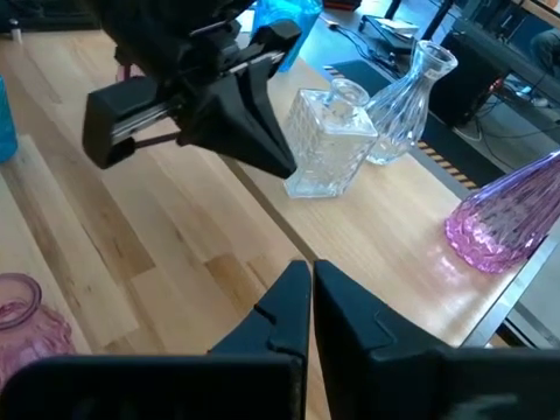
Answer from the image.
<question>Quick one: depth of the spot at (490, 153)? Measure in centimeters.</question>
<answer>267.6 cm</answer>
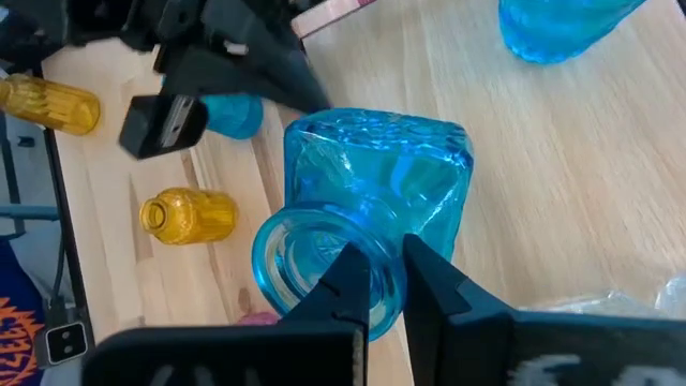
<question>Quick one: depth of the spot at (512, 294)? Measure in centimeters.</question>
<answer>18.9 cm</answer>
